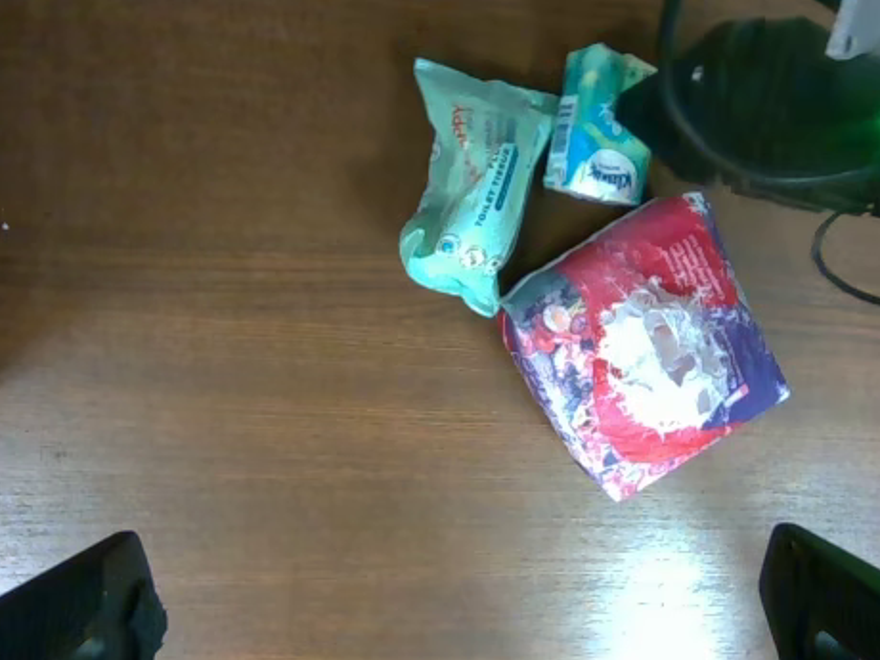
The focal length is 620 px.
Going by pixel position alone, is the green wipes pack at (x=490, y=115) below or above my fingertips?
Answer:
above
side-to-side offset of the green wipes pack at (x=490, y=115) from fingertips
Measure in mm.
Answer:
right 15 millimeters
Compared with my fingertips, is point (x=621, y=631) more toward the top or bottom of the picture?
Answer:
bottom
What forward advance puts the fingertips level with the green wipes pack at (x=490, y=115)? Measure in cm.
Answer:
about 26.2 centimeters
